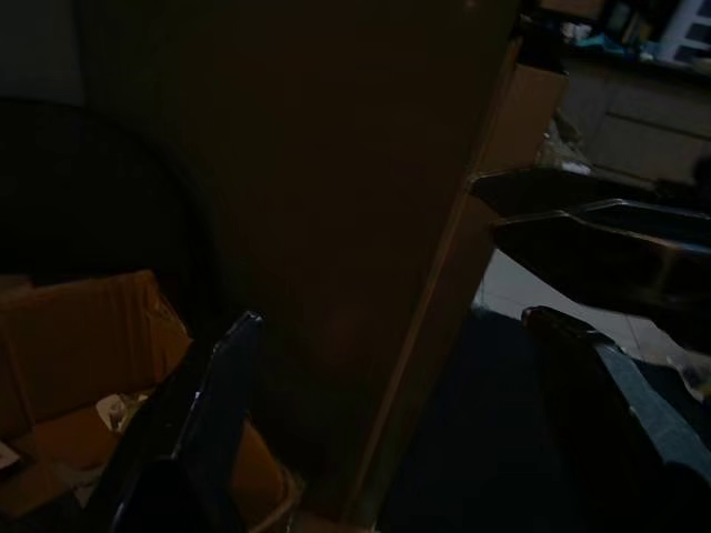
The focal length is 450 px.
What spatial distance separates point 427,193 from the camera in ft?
1.62

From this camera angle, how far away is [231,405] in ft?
0.28

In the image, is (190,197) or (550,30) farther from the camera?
(190,197)

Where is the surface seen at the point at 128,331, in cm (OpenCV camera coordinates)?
(-27.4, 8.1, 52.4)

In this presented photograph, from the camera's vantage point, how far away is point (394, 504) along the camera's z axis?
93.4 cm

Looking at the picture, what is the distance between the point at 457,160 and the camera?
469mm

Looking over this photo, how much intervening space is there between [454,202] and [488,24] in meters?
0.17

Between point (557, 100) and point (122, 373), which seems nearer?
point (557, 100)

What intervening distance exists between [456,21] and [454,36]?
12 millimetres

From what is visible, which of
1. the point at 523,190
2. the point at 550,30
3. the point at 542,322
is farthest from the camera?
the point at 550,30

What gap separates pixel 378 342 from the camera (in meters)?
0.61

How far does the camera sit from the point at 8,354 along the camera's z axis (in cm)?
45.6

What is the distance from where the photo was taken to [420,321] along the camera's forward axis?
577mm

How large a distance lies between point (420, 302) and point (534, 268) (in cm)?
44.2

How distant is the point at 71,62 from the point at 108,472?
2.021 feet

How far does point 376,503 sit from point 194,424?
33.00 inches

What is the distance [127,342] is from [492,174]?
498mm

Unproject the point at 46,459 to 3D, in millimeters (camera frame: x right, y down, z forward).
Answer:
(-350, 217, 495)

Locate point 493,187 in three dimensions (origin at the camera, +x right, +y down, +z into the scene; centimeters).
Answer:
(5.2, -3.0, 18.0)

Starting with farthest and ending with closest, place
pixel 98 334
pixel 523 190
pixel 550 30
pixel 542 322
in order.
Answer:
pixel 98 334 → pixel 550 30 → pixel 523 190 → pixel 542 322

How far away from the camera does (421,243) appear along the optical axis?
0.53 metres

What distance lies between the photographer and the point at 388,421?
2.237 feet

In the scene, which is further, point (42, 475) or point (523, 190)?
point (42, 475)
